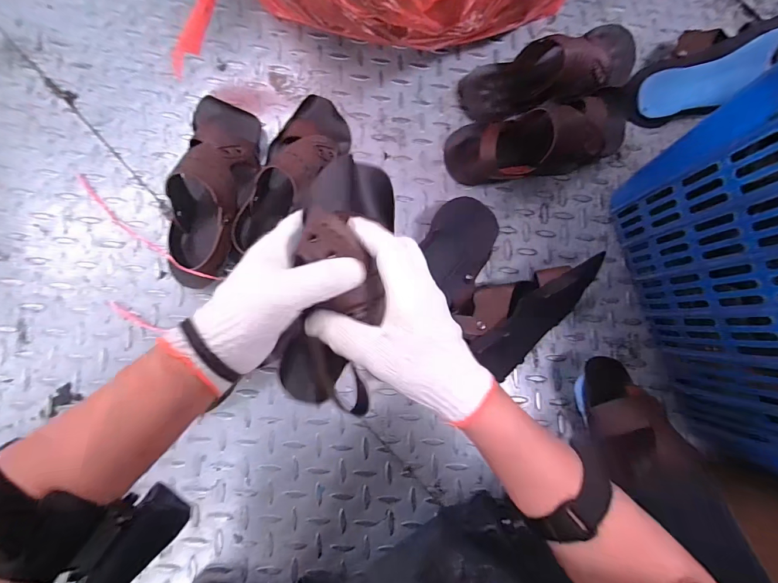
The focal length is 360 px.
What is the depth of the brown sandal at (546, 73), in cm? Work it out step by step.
Opposite edges: (457, 97), (636, 46)
Real size ≈ 27.3 cm
Size in the image = sqrt((636 - 457)^2 + (97 - 46)^2) = 186 px
Depth = focal length * real size / size in the image = 360 * 27.3 / 186 = 52.8 cm
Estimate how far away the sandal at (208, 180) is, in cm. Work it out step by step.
Opposite edges: (235, 106), (177, 281)
Real size ≈ 24.9 cm
Size in the image = sqrt((235 - 177)^2 + (281 - 106)^2) = 184 px
Depth = focal length * real size / size in the image = 360 * 24.9 / 184 = 48.7 cm
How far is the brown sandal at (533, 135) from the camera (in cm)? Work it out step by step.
Opposite edges: (443, 159), (625, 126)
Real size ≈ 26.6 cm
Size in the image = sqrt((625 - 443)^2 + (159 - 126)^2) = 185 px
Depth = focal length * real size / size in the image = 360 * 26.6 / 185 = 51.8 cm
